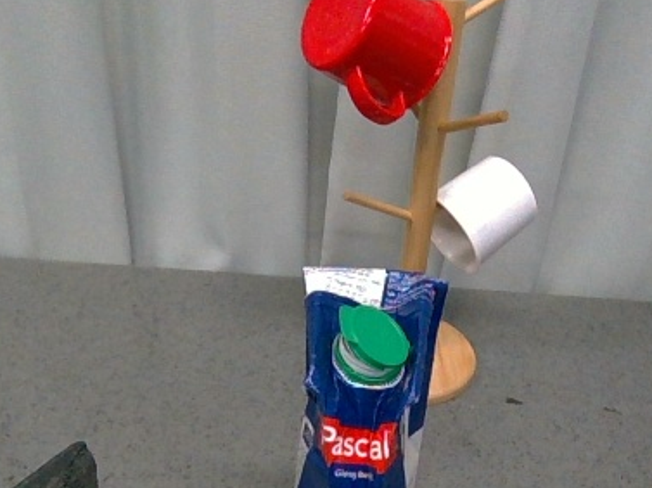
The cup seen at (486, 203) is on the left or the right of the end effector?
right

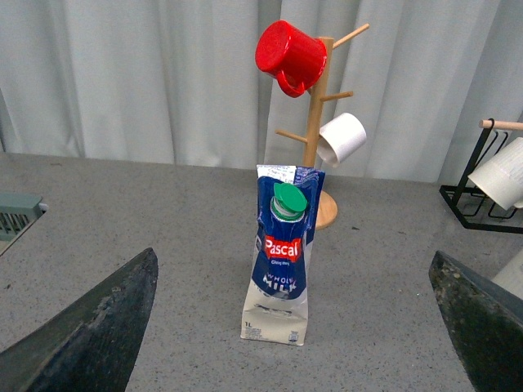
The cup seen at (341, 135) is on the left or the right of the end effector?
right

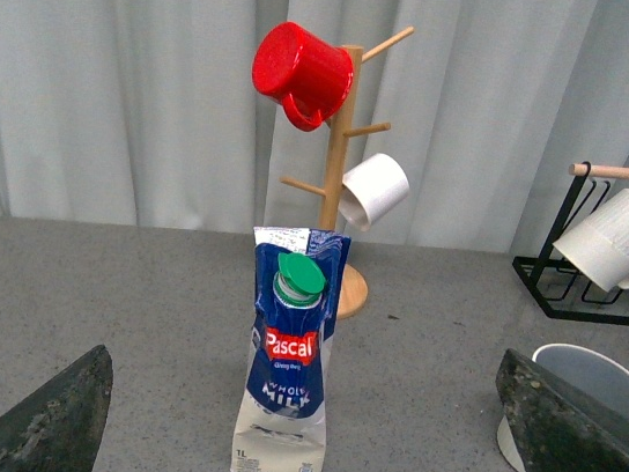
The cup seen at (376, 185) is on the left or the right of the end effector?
right

